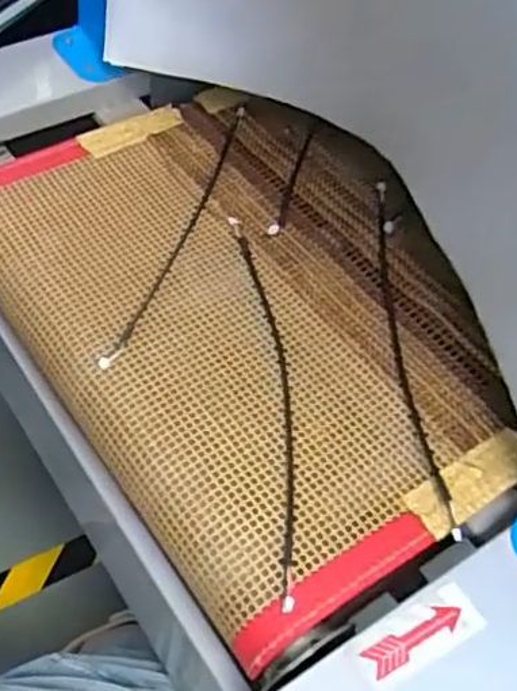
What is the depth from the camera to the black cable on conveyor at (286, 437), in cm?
47.5
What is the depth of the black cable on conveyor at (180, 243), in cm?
55.0
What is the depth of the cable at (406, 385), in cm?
49.9
